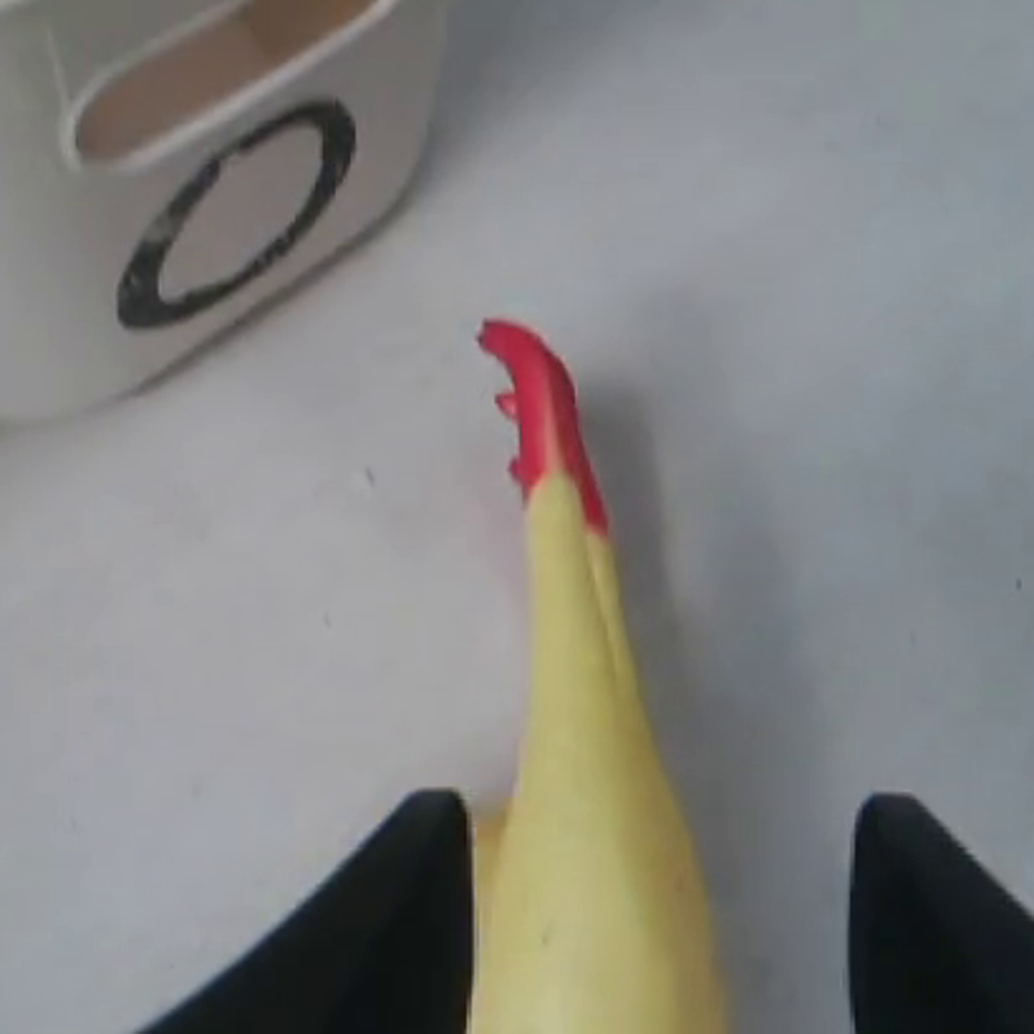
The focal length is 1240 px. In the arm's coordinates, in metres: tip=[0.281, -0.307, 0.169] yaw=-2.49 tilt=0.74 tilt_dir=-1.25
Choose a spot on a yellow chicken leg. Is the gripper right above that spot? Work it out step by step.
Yellow chicken leg: at (598, 883)
Where the gripper would land: (429, 939)
Offset right in the picture ≈ 0.018 m
Offset up in the picture ≈ 0.007 m
Picture right, in the arm's axes = (cos(yaw), sin(yaw)) = (cos(-2.49), sin(-2.49)) = (-0.795, -0.606)
Picture up, in the arm's axes = (-sin(yaw), cos(yaw)) = (0.606, -0.795)
Move = offset right * picture right + offset up * picture up = 0.018 * (-0.795, -0.606) + 0.007 * (0.606, -0.795) = (-0.010, -0.016) m
Goal = tip + move = (0.281, -0.307) + (-0.010, -0.016) = (0.271, -0.323) m
Distance to move = sqrt((-0.010)^2 + (-0.016)^2) = 0.019 m
Lined up (within 0.02 m)? 0.019 < 0.02, so yes
